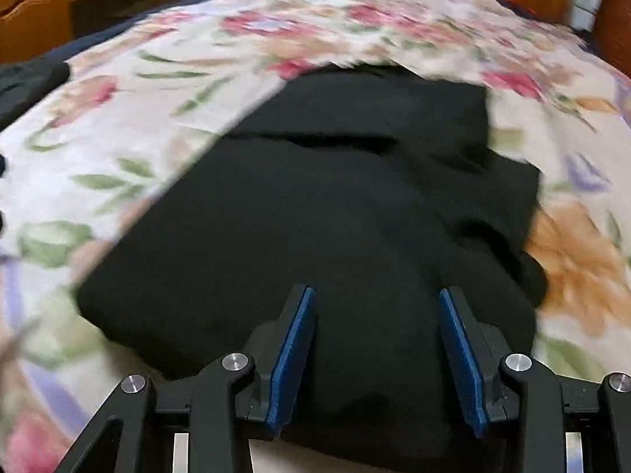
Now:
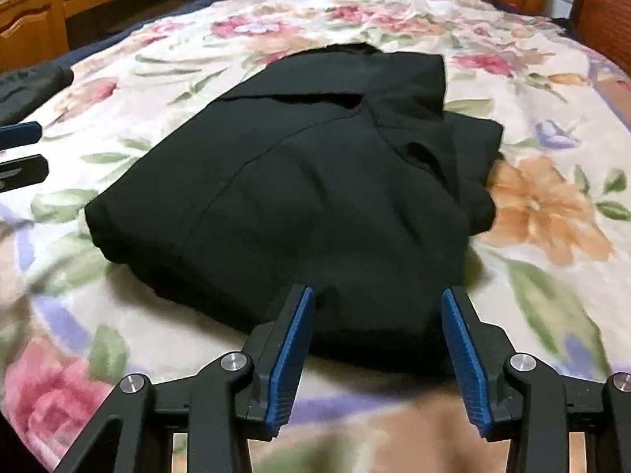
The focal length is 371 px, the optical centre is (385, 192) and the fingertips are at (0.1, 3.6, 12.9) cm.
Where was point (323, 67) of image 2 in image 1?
[352, 95]
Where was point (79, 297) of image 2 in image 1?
[77, 374]
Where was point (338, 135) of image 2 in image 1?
[371, 188]
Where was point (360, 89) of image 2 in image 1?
[395, 130]
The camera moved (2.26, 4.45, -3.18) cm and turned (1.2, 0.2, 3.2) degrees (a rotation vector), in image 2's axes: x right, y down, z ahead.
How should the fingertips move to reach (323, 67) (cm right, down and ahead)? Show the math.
In image 1: (352, 95)
Lens distortion: too large to triangulate
Depth ≈ 27.4 cm
Right of the camera ≈ -4.8 cm
Down from the camera ≈ -9.7 cm
Offset = (right, down, depth) - fingertips = (-4.8, -9.7, 27.4) - (0.1, 3.6, 12.9) = (-4.9, -13.3, 14.5) cm
Would the fingertips close on that exact spot? no
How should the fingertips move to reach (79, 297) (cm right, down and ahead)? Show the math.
In image 1: (77, 374)
Lens distortion: too large to triangulate
Depth ≈ 16.2 cm
Right of the camera ≈ -18.9 cm
Down from the camera ≈ 6.5 cm
Offset = (right, down, depth) - fingertips = (-18.9, 6.5, 16.2) - (0.1, 3.6, 12.9) = (-19.0, 2.9, 3.3) cm
Would the fingertips close on that exact spot? no
